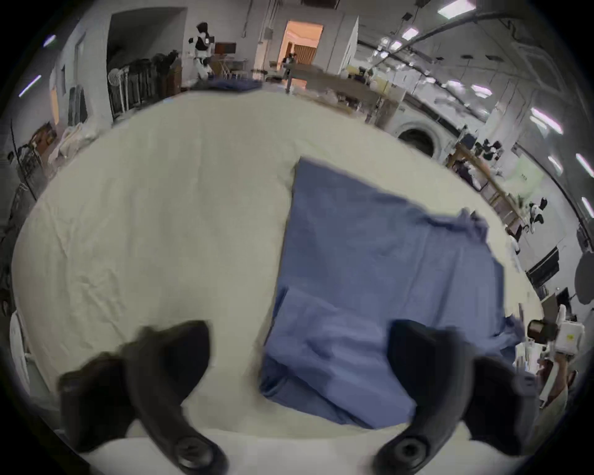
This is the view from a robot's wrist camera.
Need to know the nearer one: point (196, 153) or point (302, 389).
Options: point (302, 389) | point (196, 153)
point (302, 389)
What's the distance from my viewpoint to point (383, 223)?
Options: 13 cm | 25 cm
25 cm
What's the depth of point (191, 266) in this frame?
Options: 15 cm | 9 cm
15 cm
